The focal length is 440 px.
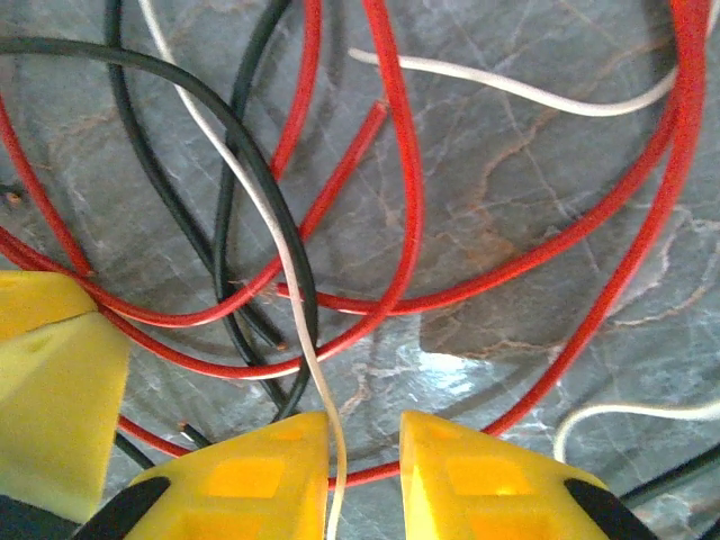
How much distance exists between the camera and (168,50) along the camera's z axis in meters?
0.10

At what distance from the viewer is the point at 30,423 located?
79 millimetres

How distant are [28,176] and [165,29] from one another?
56 millimetres

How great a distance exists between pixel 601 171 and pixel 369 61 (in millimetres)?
50

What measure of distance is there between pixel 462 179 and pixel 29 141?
0.366 ft

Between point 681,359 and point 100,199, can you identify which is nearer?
point 681,359

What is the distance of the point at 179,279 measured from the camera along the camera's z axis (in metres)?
0.12

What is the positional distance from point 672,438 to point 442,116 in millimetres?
89

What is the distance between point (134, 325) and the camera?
0.422 ft

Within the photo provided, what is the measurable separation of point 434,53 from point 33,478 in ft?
0.35

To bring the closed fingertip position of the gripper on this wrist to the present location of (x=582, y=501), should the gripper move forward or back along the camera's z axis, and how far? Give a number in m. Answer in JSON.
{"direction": "back", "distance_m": 0.035}

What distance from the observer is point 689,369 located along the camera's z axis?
93 mm

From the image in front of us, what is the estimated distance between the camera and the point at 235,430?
0.13m

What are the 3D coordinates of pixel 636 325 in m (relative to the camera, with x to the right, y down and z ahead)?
(0.058, 0.013, 0.092)

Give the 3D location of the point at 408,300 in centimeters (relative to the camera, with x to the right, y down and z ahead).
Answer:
(1.0, 0.8, 10.2)

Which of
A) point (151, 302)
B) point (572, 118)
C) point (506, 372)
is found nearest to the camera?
point (572, 118)

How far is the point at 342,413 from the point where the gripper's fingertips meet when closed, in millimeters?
29

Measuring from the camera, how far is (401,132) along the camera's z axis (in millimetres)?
87

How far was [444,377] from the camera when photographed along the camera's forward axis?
0.11 m

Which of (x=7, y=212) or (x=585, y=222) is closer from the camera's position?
(x=585, y=222)

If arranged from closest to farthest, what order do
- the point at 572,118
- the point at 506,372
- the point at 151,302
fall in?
the point at 572,118 → the point at 506,372 → the point at 151,302

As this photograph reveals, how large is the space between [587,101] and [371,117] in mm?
40

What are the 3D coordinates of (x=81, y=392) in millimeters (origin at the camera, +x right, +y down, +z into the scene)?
(-60, 27, 92)

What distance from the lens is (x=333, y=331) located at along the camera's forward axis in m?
0.11

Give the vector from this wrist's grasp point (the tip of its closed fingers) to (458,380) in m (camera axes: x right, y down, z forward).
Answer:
(0.023, -0.007, 0.015)

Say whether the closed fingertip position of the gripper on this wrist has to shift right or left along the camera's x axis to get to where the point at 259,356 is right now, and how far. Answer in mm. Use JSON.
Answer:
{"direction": "left", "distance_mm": 29}
